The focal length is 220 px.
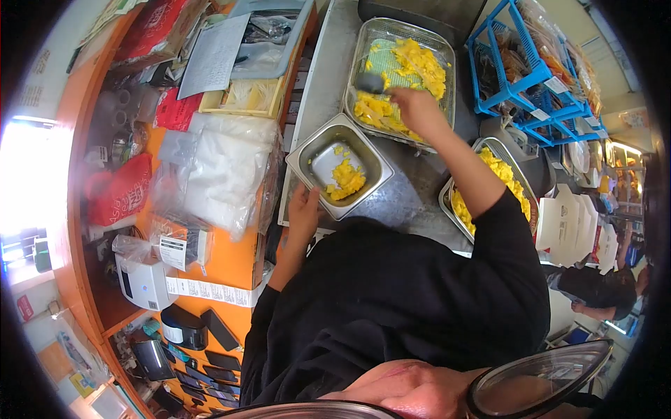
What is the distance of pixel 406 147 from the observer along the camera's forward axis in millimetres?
509

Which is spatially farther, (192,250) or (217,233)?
(217,233)

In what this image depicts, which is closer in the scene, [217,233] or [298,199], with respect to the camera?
[298,199]

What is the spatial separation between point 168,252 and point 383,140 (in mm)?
634

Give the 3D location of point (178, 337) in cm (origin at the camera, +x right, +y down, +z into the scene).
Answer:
(-55.1, 46.9, 52.8)

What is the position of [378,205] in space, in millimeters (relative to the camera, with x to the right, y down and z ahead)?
(120, -6, 539)

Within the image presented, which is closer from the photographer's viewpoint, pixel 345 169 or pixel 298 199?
pixel 298 199

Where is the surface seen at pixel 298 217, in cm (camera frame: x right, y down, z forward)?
(-6.0, 1.8, 39.9)

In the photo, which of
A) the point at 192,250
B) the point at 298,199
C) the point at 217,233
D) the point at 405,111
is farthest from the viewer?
the point at 217,233

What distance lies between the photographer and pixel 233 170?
0.532 meters

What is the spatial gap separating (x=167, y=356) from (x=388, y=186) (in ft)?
4.016

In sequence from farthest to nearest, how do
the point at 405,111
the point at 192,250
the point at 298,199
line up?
the point at 192,250 > the point at 298,199 > the point at 405,111

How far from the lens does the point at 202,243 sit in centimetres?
53.9

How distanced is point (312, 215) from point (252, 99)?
14.77 inches

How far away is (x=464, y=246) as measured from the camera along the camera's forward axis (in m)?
0.532

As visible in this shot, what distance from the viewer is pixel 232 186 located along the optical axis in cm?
53.4

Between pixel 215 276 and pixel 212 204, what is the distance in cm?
23.2

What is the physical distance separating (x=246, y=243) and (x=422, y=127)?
0.519m

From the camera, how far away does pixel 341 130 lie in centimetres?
46.0

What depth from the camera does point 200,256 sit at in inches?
21.30

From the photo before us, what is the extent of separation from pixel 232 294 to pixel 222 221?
240mm

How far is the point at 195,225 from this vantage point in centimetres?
51.8

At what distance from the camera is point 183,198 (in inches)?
21.11
